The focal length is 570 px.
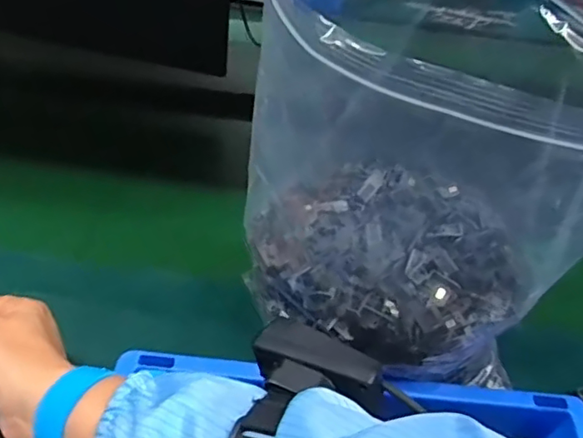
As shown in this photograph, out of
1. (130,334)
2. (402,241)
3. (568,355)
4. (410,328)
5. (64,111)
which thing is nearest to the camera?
(410,328)

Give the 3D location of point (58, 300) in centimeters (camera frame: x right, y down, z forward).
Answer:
(-19.2, 6.7, 48.1)

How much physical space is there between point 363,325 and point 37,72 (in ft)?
1.742

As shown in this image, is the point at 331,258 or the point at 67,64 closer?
the point at 331,258

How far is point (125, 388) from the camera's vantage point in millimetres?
295

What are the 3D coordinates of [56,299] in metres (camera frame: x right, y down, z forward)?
(-0.193, 0.067, 0.480)

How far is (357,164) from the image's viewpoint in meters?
0.419

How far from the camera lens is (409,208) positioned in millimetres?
384

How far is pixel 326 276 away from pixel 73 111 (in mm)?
430

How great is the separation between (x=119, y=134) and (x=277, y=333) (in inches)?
15.83

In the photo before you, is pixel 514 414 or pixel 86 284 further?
pixel 86 284

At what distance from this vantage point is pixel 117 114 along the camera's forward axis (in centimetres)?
65.0

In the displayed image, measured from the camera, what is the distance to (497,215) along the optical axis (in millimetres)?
388

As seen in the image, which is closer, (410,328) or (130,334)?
(410,328)

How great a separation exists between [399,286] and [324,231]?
0.202 feet

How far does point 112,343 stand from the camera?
457 millimetres

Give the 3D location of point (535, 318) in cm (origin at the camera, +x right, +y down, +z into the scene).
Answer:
(45.3, 18.5, 104.7)

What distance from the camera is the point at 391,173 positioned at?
40.9cm

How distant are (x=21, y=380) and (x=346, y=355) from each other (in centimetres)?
17.4

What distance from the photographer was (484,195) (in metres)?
0.398

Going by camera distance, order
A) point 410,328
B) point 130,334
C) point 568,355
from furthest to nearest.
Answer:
point 568,355 > point 130,334 > point 410,328

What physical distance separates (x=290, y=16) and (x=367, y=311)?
0.166 meters

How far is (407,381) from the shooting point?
1.211ft
